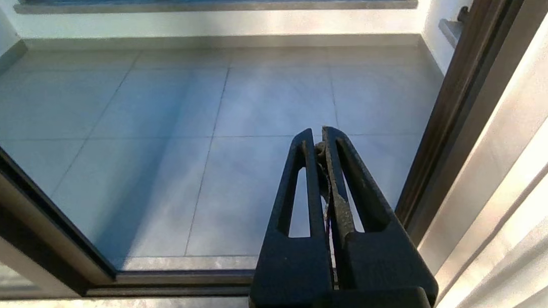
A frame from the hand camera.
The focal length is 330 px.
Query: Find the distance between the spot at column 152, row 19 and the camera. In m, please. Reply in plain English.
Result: About 1.98 m.
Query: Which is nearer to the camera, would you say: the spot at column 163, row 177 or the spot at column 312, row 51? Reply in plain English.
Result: The spot at column 163, row 177 sits closer.
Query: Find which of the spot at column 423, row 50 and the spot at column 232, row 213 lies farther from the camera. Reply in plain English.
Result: The spot at column 423, row 50, by depth.
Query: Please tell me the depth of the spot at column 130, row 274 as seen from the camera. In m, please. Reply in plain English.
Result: Looks like 1.11 m.
